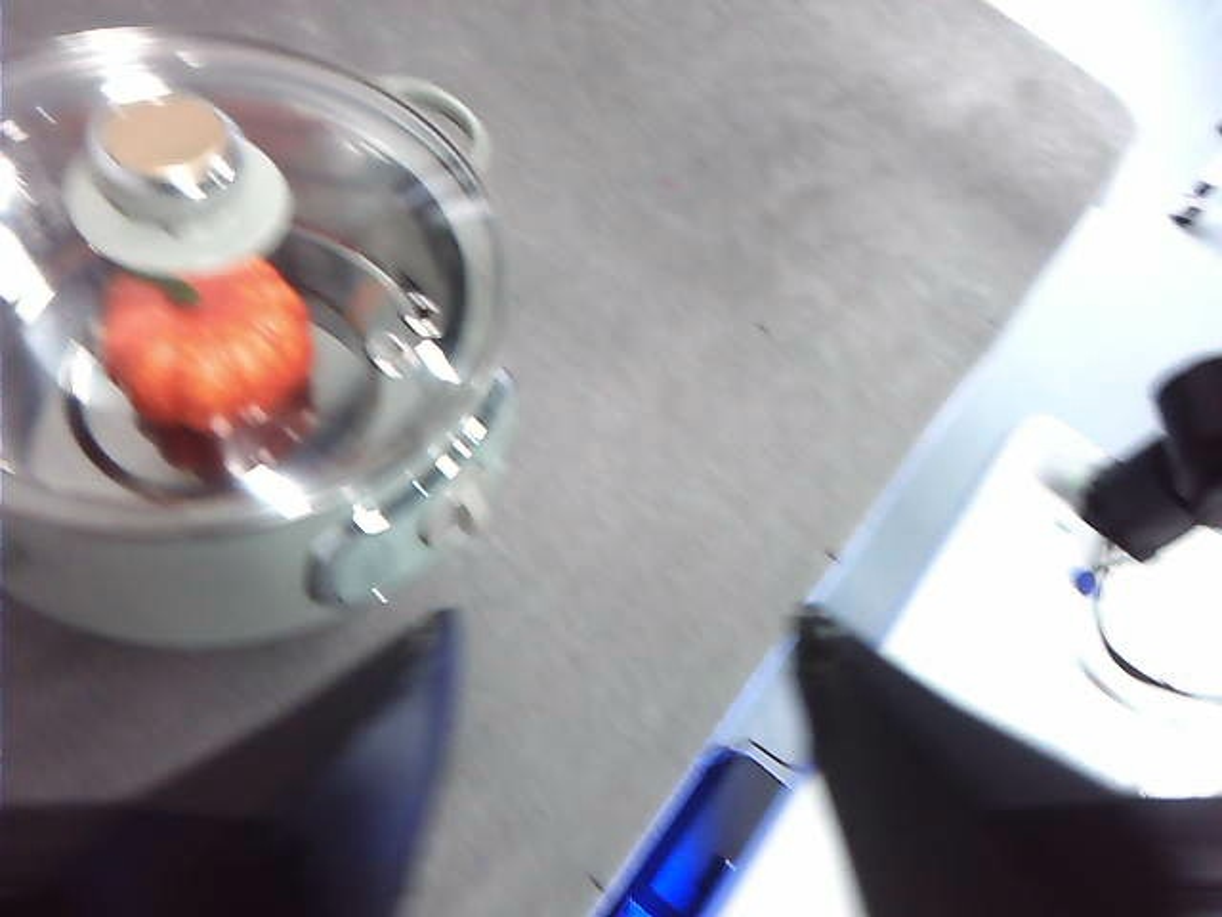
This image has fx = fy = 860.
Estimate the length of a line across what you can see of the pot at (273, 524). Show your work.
True span: about 26.2 cm
Opposite edges: (256, 46), (256, 639)
Span in the image = 639 - 46 = 593 px
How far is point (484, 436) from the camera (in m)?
0.369
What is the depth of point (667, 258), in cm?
57.9
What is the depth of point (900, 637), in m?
0.482
